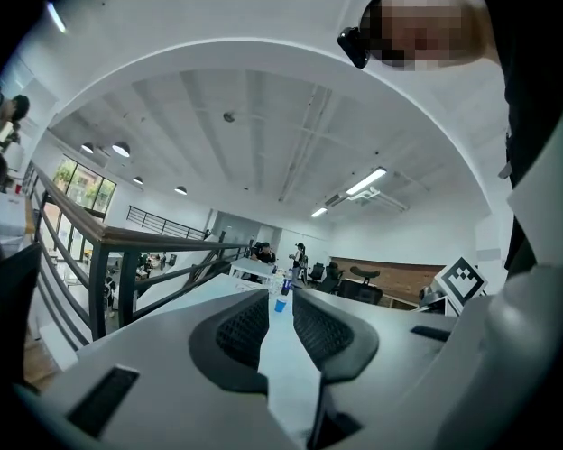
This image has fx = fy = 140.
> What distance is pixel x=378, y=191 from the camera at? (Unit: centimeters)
around 267.9 centimeters
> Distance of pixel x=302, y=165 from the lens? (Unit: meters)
around 3.624 meters
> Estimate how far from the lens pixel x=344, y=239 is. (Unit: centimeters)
around 566.3 centimeters
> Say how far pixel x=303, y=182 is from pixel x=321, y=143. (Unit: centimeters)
around 188.8 centimeters
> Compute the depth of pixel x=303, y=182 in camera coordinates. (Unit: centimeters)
around 466.4 centimeters
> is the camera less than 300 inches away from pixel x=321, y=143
yes
